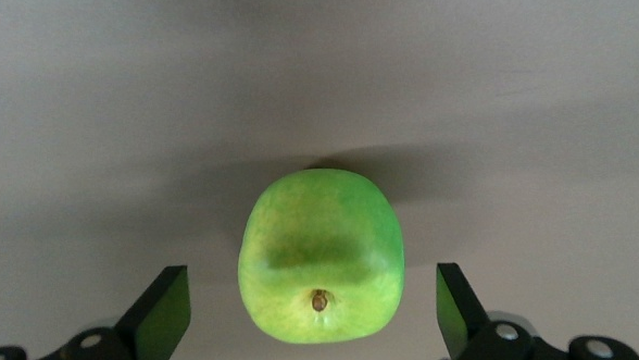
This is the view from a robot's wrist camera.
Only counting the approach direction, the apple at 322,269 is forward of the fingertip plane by 1.1 centimetres.
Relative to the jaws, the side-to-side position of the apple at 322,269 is 0.3 centimetres to the right.
